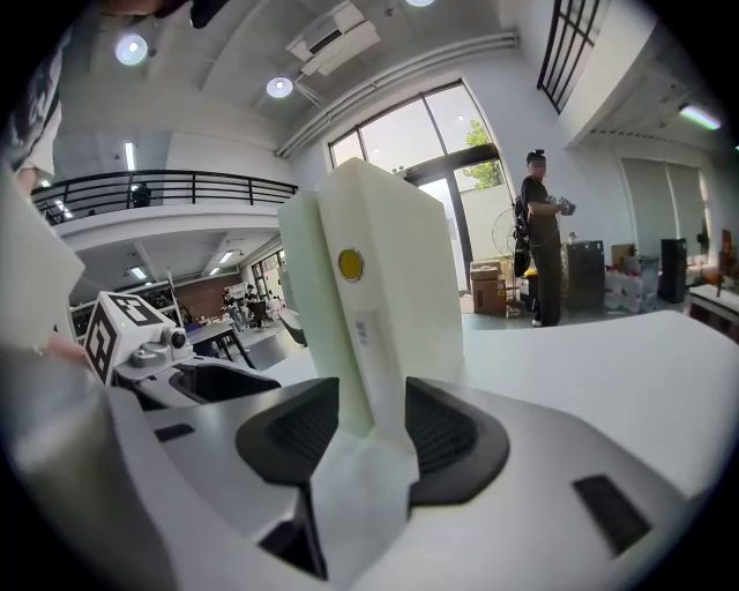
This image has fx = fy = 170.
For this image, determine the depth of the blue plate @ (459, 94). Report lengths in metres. I'd need a view that shows the blue plate, and this one doesn't.
Point to a cream box, then give the depth in metres. (387, 289), 0.14m
Please determine how far apart the spot at pixel (506, 169) and the spot at pixel (274, 341) are. Report lengths in metres. 5.30m.
From the camera, how far is the spot at pixel (345, 318) in metres? 0.17m.
